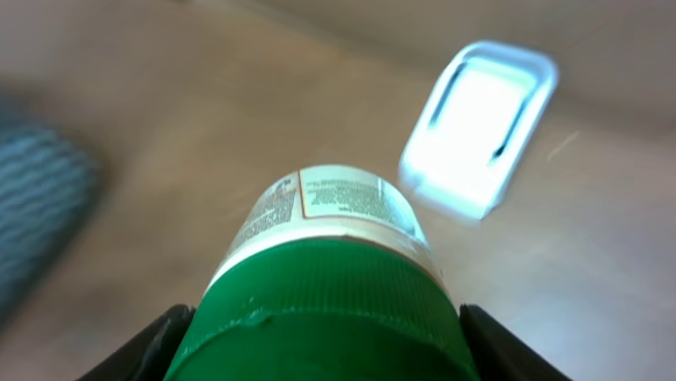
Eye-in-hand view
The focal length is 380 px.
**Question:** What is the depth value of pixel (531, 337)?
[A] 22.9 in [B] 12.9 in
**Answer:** [B] 12.9 in

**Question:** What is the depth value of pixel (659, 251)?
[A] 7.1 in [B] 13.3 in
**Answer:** [B] 13.3 in

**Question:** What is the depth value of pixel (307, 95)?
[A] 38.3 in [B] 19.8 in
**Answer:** [B] 19.8 in

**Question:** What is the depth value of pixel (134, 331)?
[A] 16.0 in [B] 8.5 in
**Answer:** [A] 16.0 in

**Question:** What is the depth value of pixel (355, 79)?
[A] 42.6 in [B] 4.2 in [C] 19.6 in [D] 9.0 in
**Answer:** [C] 19.6 in

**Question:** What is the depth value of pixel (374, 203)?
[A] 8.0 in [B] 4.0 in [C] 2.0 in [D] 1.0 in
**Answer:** [B] 4.0 in

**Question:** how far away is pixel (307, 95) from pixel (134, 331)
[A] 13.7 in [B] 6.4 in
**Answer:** [A] 13.7 in

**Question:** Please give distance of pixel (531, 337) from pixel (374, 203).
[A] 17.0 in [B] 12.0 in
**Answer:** [B] 12.0 in

